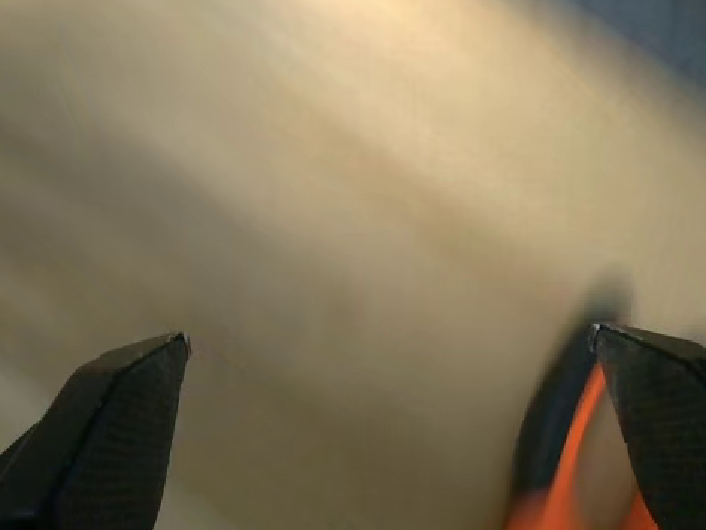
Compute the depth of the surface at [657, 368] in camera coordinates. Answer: About 85 millimeters.
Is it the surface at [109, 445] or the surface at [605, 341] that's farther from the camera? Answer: The surface at [605, 341].
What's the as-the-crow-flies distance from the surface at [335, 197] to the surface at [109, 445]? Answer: About 141 millimeters.
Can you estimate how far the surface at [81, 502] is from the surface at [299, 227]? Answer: About 136 millimeters.
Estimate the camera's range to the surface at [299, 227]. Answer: About 193 millimeters.
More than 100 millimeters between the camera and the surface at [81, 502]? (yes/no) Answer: No.
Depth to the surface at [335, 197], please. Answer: About 201 millimeters.
